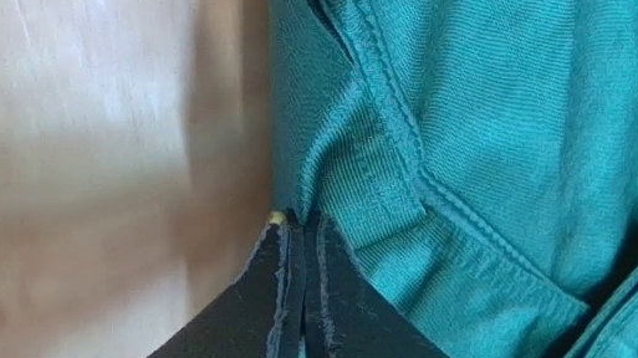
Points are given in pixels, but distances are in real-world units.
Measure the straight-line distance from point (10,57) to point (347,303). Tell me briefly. distance from point (10,57) to point (347,303) is roughly 2.7 in
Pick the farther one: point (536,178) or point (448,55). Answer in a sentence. Of the pair point (536,178) and point (448,55), the one farther out is point (536,178).
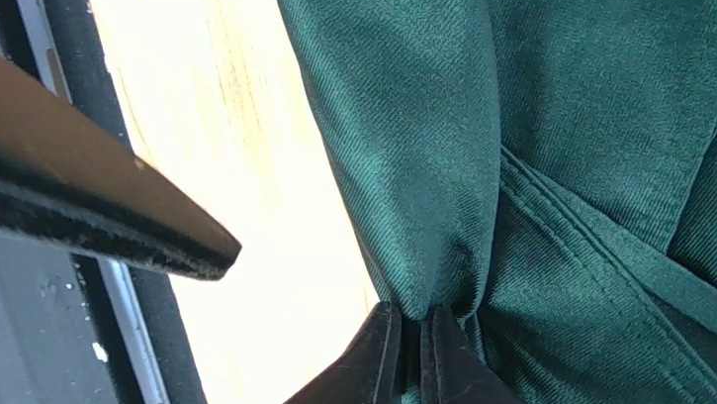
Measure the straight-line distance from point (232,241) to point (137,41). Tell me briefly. distance from point (232,241) to point (137,41) is roughly 4.4 in
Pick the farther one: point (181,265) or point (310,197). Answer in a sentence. Of the pair point (181,265) and point (310,197), the one farther out is point (310,197).
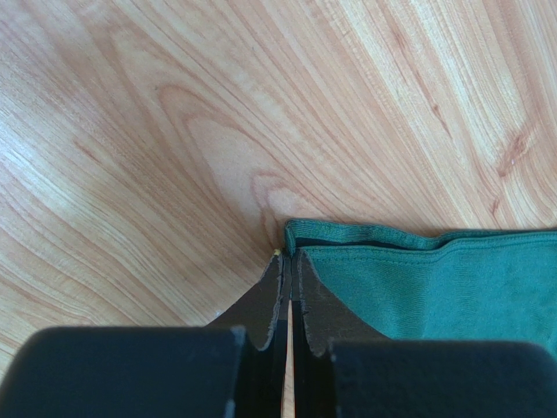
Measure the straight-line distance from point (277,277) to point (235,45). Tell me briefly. distance from point (277,277) to point (235,45) is roughly 3.0 in
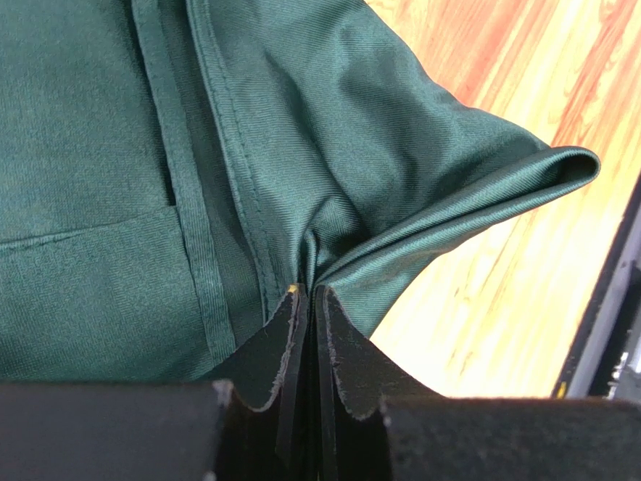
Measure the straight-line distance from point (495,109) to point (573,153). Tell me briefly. distance from point (495,109) to point (573,153) is roughly 2.1 in
